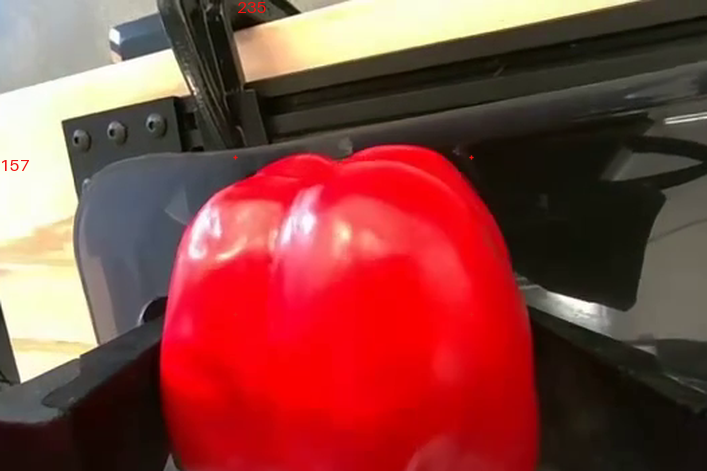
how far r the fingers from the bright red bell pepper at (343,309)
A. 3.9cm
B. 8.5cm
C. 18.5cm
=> A
